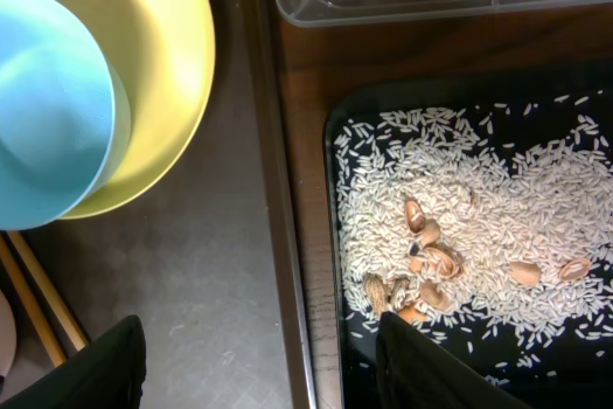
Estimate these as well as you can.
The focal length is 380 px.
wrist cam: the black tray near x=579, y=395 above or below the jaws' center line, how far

Move 0.115 meters down.

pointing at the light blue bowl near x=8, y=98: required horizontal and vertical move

Shift it 0.153 meters to the left and 0.036 meters up.

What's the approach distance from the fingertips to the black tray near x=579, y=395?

Approximately 0.081 meters.

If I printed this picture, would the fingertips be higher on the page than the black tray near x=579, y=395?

Yes.

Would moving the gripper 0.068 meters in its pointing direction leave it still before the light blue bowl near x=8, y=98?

Yes.

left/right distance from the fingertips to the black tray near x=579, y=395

That's 0.186 meters to the right.

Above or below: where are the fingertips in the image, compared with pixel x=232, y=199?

The fingertips appear below pixel x=232, y=199 in the image.

